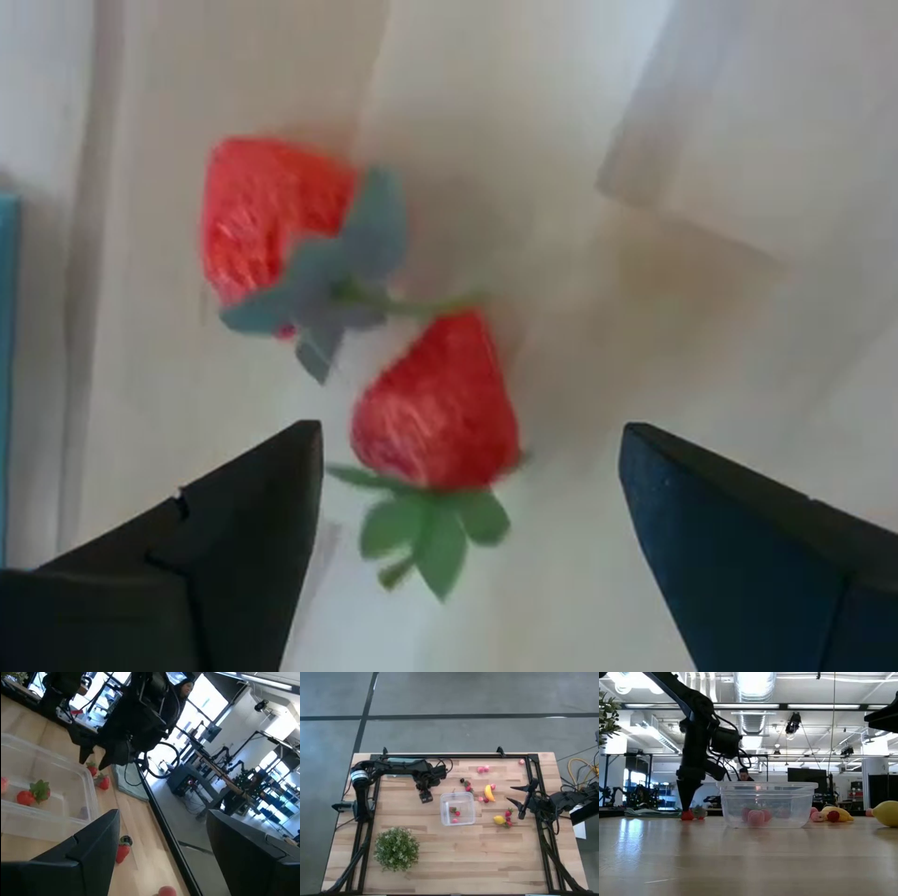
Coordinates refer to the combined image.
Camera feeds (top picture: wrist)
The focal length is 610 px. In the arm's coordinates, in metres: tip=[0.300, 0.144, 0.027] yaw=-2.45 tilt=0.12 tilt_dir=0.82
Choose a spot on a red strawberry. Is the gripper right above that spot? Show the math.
Red strawberry: at (436, 414)
Where the gripper would land: (474, 444)
Offset right in the picture ≈ -0.007 m
Offset up in the picture ≈ 0.006 m
Picture right, in the arm's axes = (cos(yaw), sin(yaw)) = (cos(-2.45), sin(-2.45)) = (-0.770, -0.638)
Picture up, in the arm's axes = (-sin(yaw), cos(yaw)) = (0.638, -0.770)
Move = offset right × picture right + offset up × picture up = -0.007 × (-0.770, -0.638) + 0.006 × (0.638, -0.770) = (0.009, 0.000) m
New position = tip + move = (0.300, 0.144) + (0.009, 0.000) = (0.309, 0.144) m
Distance to move = √(0.009² + 0.000²) = 0.009 m
Lined up (within 0.02 m)? 0.009 < 0.02, so yes
